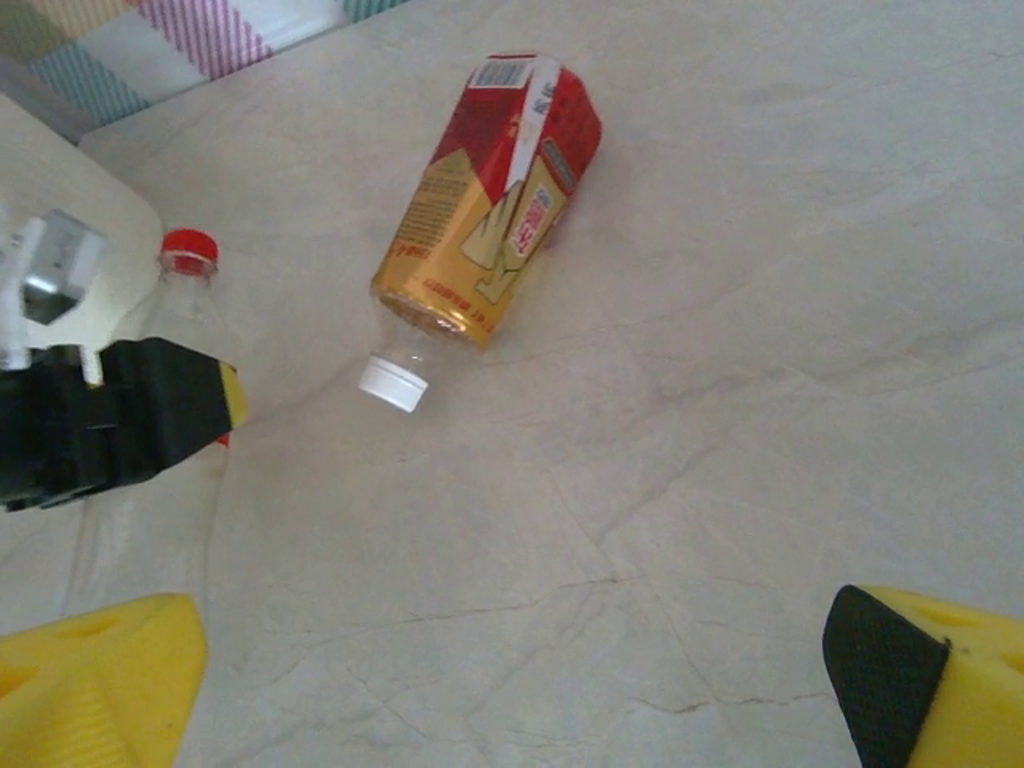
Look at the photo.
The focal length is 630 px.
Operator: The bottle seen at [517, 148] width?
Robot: 2.5 in
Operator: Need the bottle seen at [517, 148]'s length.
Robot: 7.1 in
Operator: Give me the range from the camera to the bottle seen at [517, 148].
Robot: 11.5 in
